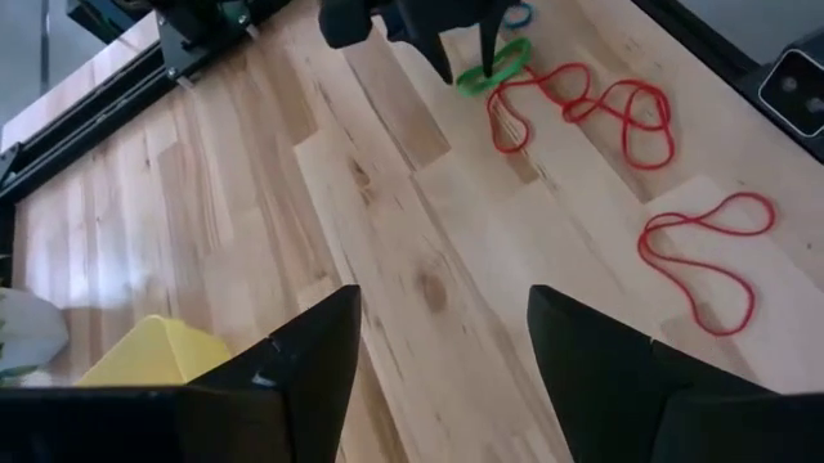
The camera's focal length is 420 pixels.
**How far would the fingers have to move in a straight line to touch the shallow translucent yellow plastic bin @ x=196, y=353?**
approx 28.1 centimeters

